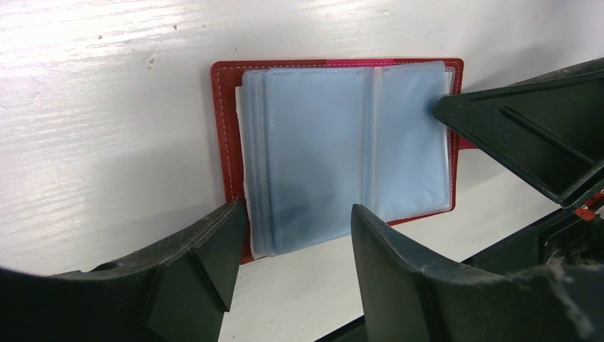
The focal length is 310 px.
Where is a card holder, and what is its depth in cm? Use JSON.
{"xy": [347, 142], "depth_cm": 16.6}
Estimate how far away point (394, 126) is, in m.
0.18
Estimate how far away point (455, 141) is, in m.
0.21
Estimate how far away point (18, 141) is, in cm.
11.6
